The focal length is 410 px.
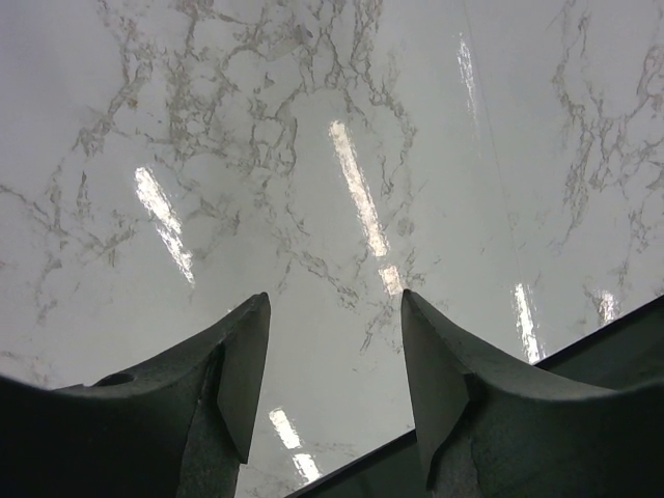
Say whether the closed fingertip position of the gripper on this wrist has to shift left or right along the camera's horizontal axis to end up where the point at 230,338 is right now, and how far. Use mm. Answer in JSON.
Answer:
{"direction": "left", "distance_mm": 25}

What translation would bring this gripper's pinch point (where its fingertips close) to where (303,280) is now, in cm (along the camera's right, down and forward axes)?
(-2.1, 0.1, 11.9)

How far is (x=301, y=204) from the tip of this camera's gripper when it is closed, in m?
0.12

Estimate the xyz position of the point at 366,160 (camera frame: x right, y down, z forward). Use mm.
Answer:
(18, -57, 257)

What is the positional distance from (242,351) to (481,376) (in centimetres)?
6.5

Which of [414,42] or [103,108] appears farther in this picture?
[414,42]

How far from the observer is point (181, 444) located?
7.1 cm

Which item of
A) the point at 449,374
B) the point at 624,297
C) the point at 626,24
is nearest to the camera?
the point at 449,374

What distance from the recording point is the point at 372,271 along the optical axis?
0.921ft

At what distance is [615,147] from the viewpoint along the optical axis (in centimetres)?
30.8

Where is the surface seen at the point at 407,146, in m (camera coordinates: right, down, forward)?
(0.044, -0.067, 0.261)

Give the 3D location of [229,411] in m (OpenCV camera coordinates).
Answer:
(-0.027, 0.040, 0.101)

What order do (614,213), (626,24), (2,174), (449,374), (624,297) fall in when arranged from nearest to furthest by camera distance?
1. (449,374)
2. (2,174)
3. (626,24)
4. (614,213)
5. (624,297)

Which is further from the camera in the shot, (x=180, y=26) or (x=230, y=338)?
(x=180, y=26)

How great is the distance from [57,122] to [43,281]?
8.8cm

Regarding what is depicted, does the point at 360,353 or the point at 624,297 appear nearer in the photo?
the point at 360,353

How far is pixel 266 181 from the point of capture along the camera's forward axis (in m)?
0.24

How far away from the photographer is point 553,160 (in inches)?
11.63

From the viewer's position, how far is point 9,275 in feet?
0.72

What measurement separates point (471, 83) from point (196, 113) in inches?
6.76

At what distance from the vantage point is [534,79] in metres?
0.27

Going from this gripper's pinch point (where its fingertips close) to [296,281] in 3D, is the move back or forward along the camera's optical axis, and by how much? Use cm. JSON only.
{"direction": "forward", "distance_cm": 11.8}

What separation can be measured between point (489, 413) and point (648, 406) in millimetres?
33

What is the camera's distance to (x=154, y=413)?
6.1cm

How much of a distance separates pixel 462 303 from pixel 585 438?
272 millimetres

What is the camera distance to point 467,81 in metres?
0.26

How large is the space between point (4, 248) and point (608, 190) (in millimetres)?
408
